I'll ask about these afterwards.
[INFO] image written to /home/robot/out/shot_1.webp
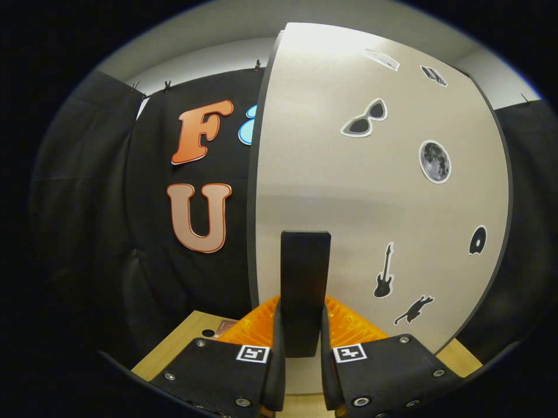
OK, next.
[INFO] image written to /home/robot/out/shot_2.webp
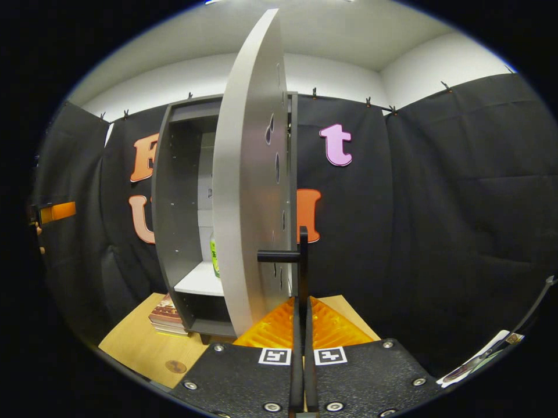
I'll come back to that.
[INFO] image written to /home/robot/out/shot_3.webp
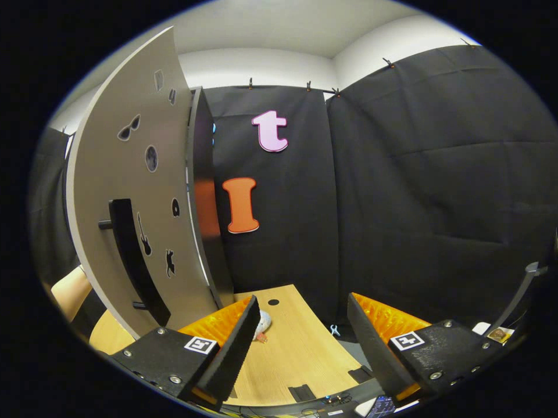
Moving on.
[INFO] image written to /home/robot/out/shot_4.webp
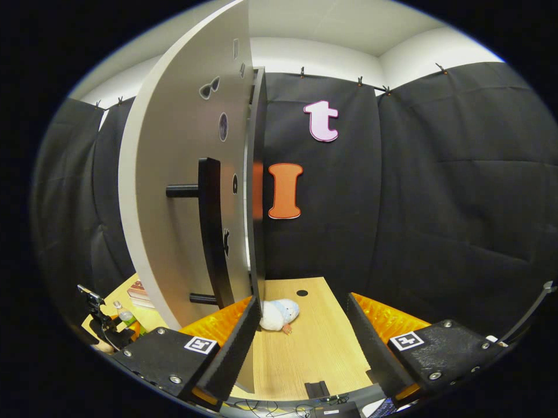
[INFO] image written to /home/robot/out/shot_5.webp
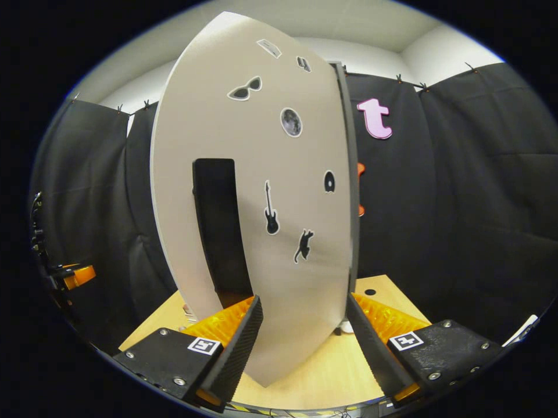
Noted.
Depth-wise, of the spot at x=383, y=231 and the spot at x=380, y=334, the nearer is the spot at x=380, y=334.
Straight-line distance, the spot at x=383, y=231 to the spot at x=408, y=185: 0.27 metres.
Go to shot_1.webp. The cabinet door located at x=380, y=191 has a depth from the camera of 0.14 metres.
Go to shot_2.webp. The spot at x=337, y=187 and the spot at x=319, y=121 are 0.30 metres apart.
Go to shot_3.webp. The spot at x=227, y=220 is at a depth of 0.80 metres.
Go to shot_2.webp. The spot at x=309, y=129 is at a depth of 0.62 metres.
